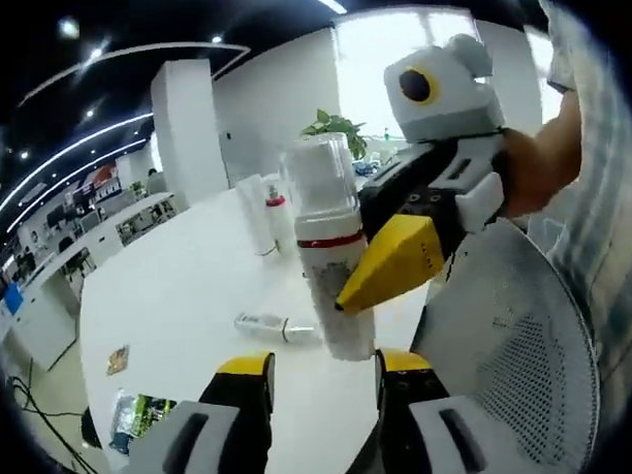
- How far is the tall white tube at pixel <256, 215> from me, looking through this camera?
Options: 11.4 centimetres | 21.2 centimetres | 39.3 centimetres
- 39.3 centimetres
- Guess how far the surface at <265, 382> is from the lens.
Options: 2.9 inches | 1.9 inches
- 2.9 inches
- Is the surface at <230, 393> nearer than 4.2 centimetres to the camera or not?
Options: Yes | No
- No
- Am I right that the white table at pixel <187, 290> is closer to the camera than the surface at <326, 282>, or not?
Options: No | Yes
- No
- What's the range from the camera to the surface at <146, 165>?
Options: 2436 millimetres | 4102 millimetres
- 4102 millimetres
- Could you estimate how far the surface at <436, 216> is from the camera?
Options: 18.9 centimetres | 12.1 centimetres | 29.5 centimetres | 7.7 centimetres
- 7.7 centimetres
